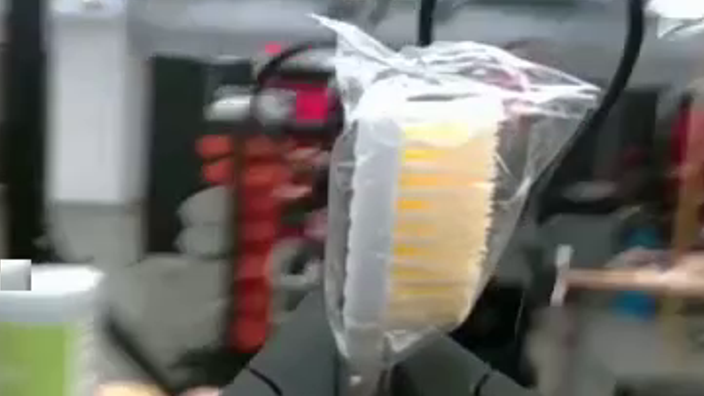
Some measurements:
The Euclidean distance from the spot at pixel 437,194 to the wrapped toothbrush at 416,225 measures 0.5 centimeters.
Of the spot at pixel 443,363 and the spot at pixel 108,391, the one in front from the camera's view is the spot at pixel 443,363.
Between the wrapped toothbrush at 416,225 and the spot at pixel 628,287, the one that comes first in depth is the wrapped toothbrush at 416,225.
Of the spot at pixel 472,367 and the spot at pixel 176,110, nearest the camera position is the spot at pixel 472,367.
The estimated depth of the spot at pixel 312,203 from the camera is 240.1 centimeters.
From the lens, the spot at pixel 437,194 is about 7.9 centimeters away.
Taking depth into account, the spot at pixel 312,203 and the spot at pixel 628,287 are 110.9 centimeters apart.
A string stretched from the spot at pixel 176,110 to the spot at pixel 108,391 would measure 386.5 centimeters.
